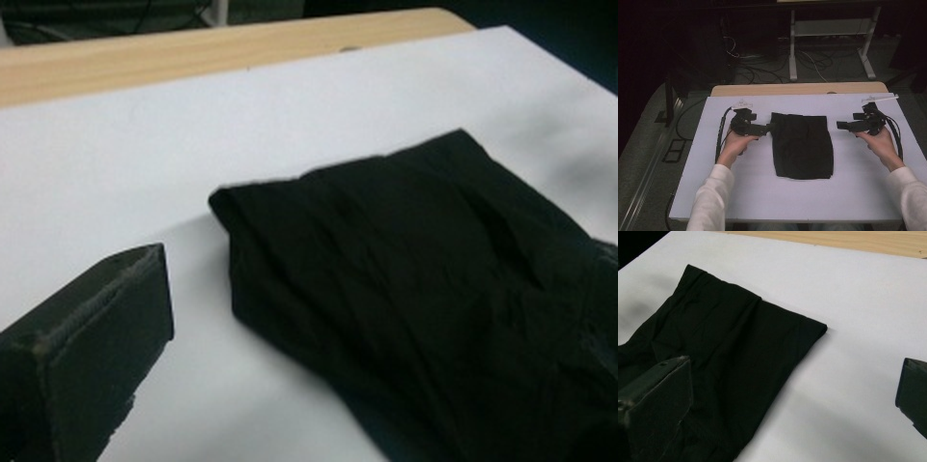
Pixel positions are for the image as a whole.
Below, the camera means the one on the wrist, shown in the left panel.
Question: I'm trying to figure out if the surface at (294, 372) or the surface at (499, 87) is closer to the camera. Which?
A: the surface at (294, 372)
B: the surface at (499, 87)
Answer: A: the surface at (294, 372)

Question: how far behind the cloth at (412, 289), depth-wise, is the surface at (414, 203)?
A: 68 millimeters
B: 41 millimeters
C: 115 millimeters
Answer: B: 41 millimeters

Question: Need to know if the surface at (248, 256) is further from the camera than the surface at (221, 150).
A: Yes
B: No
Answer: B: No

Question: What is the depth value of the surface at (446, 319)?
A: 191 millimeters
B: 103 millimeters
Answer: A: 191 millimeters

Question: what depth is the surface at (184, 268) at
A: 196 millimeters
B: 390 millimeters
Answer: A: 196 millimeters

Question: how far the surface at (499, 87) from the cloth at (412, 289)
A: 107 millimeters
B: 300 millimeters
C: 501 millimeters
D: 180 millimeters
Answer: B: 300 millimeters

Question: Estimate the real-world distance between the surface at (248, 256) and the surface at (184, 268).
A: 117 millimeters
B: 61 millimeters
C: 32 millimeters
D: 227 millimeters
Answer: C: 32 millimeters

